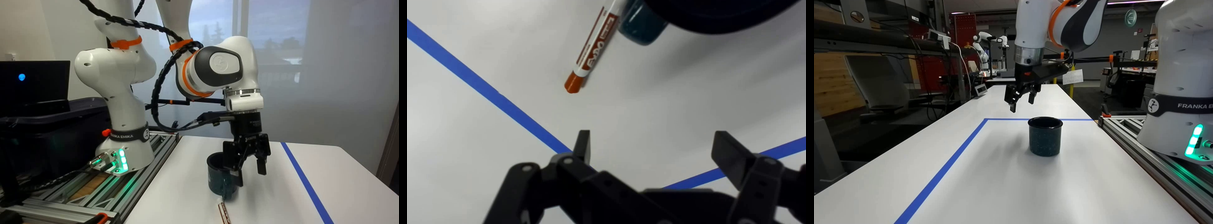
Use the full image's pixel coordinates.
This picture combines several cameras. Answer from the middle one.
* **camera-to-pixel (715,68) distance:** 23.9 centimeters
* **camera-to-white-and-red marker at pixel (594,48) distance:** 23.4 centimeters
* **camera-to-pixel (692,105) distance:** 27.0 centimeters
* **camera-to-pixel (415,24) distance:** 25.2 centimeters
